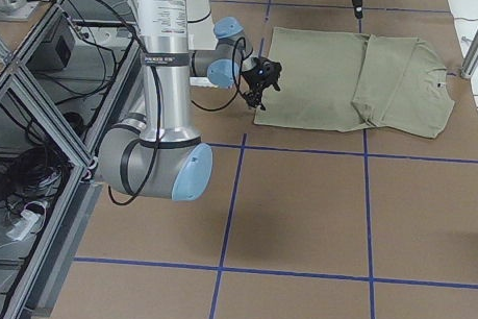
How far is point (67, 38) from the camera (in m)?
2.530
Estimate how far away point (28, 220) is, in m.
1.851
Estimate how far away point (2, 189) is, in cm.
196.5
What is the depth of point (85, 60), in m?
2.544
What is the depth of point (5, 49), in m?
1.526
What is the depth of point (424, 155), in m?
1.230
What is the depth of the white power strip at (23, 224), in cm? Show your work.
Physical size ≈ 15.7 cm
Opposite edges: (14, 238), (32, 211)
Size in the image = sqrt((32 - 14)^2 + (238 - 211)^2) = 32 px
Focal length ≈ 380 px
Depth = focal length * physical size / size in the image = 380 * 15.7 / 32 = 186.4 cm
